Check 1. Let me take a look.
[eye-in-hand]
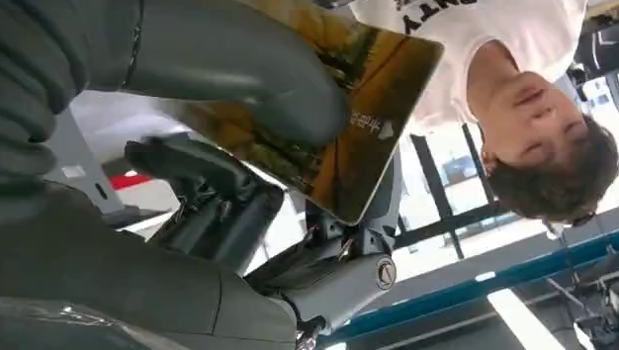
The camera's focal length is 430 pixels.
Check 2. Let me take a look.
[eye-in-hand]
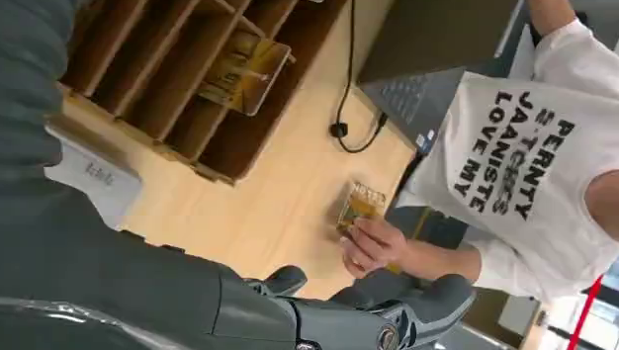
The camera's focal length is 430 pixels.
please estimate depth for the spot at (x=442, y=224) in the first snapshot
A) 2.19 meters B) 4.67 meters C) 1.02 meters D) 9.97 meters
B)
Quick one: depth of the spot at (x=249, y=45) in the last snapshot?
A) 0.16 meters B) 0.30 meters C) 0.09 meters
B)
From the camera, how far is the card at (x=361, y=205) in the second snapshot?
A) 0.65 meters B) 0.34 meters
A)
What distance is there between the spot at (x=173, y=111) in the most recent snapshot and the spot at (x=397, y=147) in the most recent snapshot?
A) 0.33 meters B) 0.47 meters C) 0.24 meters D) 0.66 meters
B)
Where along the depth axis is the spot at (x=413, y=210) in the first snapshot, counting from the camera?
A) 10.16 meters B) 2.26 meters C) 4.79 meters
C)
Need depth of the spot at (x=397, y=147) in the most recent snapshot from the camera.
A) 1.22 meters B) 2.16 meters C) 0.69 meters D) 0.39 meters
C)
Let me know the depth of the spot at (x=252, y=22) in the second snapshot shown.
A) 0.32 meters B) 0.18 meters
A)
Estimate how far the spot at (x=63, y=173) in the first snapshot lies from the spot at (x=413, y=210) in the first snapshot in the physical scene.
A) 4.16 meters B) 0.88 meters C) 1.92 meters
A)
